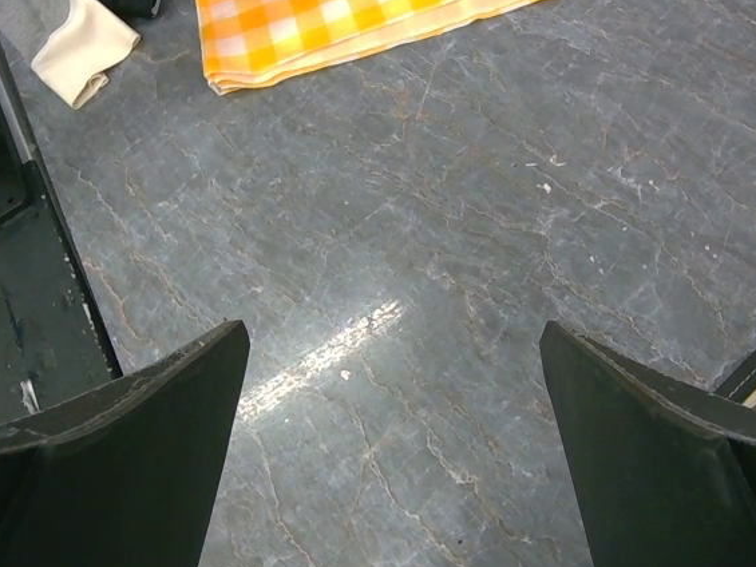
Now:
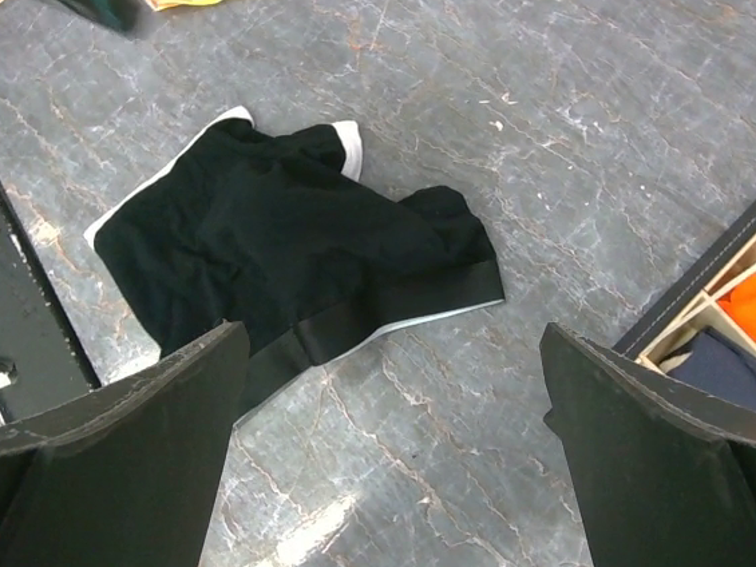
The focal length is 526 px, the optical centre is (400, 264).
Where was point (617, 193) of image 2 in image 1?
[678, 254]
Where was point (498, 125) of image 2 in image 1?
[546, 187]
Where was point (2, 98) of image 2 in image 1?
[85, 180]
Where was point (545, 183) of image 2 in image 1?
[598, 246]
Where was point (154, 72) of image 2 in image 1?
[216, 150]
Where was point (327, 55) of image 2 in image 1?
[374, 126]
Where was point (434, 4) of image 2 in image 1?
[478, 73]
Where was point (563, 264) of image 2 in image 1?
[621, 331]
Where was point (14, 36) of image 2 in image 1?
[100, 125]
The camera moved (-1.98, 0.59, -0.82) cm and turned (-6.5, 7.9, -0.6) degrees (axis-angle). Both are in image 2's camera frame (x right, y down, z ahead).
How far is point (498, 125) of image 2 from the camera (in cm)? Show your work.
Same point in image 1: (546, 187)
Lens distortion: small
Corrected for the turn = (546, 187) rotated by (6.5, -7.9, 0.6) degrees = (474, 129)
Disparity in x = 474 - 498 = -24 px
Pixels from centre = 474 - 400 = 74 px
Depth = (focal length · move right - pixels from centre · move ahead) / disparity = (526 · (-1.98) - 74 · (-0.82)) / (-24) = (-1041.48 - (-60.68)) / (-24) = -980.8 / (-24) = 40.9 cm
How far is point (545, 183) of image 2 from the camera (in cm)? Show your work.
Same point in image 1: (598, 246)
Lens distortion: small
Corrected for the turn = (598, 246) rotated by (6.5, -7.9, 0.6) degrees = (521, 189)
Disparity in x = 521 - 545 = -24 px
Pixels from centre = 521 - 400 = 121 px
Depth = (focal length · move right - pixels from centre · move ahead) / disparity = (526 · (-1.98) - 121 · (-0.82)) / (-24) = (-1041.48 - (-99.22)) / (-24) = -942.26 / (-24) = 39.3 cm
